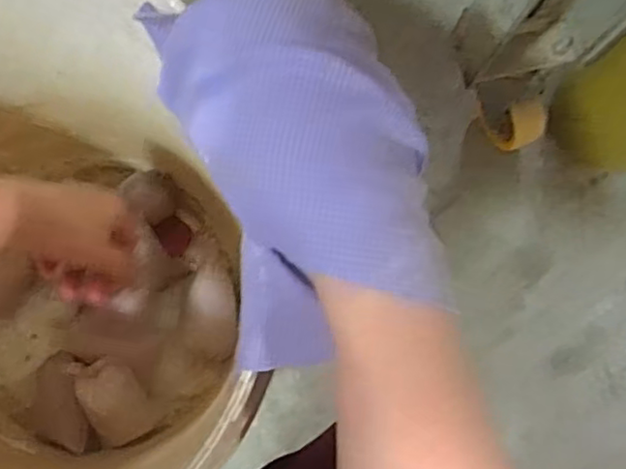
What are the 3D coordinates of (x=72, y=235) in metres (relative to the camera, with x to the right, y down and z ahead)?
(-0.155, 0.001, 0.406)

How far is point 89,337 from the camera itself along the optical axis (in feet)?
1.89

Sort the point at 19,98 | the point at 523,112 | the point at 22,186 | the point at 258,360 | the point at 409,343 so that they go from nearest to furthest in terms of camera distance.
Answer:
the point at 409,343 < the point at 258,360 < the point at 22,186 < the point at 19,98 < the point at 523,112

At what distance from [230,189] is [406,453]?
11.7cm

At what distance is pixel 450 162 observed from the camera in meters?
0.66

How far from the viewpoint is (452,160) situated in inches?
26.15

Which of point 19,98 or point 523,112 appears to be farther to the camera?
point 523,112

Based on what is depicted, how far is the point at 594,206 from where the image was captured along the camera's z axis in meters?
0.66

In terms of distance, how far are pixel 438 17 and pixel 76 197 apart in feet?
1.42

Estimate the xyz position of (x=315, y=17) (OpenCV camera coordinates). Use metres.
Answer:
(0.000, -0.081, 0.254)

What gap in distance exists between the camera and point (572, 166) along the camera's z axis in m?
0.66

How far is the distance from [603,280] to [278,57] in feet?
1.69

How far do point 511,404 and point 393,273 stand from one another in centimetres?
46.2

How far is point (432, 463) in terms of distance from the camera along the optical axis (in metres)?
0.23

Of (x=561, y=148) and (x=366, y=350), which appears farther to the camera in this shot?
(x=561, y=148)

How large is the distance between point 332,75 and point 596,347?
1.659 ft

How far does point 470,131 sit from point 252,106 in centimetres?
46.3

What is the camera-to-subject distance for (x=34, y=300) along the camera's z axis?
60.1cm

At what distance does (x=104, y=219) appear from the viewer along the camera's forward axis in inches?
17.25

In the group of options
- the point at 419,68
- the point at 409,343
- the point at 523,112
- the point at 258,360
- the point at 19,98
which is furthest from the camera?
the point at 419,68

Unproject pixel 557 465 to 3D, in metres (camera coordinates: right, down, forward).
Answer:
(0.229, 0.221, 0.629)

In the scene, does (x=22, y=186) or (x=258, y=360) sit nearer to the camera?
(x=258, y=360)

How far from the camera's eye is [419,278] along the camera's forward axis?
228 millimetres
